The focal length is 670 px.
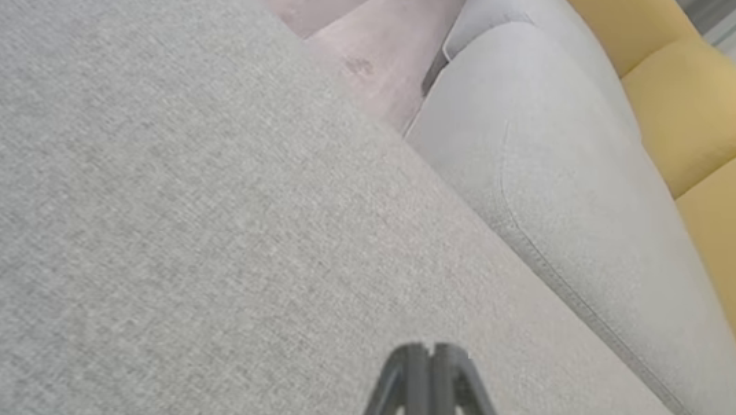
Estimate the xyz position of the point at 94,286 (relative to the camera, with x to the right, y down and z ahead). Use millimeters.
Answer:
(-68, 20, 172)

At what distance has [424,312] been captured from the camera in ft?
0.89

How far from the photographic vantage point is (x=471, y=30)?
174.1 cm

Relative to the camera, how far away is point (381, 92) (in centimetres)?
155.7

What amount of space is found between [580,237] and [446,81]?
71.0cm

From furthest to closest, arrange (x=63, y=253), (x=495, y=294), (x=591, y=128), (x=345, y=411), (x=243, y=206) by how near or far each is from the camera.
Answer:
(x=591, y=128), (x=495, y=294), (x=243, y=206), (x=345, y=411), (x=63, y=253)

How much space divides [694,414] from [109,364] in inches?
25.46

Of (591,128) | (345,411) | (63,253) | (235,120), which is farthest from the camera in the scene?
(591,128)

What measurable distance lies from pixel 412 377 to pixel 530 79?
1026mm

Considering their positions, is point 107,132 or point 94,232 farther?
point 107,132

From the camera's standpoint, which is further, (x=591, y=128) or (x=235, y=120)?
(x=591, y=128)

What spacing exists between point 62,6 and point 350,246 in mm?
127

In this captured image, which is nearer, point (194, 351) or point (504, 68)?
point (194, 351)

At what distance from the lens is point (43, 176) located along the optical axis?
0.606 ft

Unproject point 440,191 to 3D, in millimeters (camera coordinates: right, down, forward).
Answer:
(42, -9, 397)

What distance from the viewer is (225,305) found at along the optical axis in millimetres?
197

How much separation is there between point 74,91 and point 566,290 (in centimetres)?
49.3

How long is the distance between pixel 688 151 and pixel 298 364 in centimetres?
174.8

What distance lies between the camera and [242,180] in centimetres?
24.5

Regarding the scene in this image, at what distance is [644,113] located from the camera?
2.15m

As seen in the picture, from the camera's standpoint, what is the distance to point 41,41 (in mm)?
224

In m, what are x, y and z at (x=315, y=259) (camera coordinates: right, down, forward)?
(-0.019, 0.019, 0.242)

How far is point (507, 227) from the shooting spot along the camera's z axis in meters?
0.62
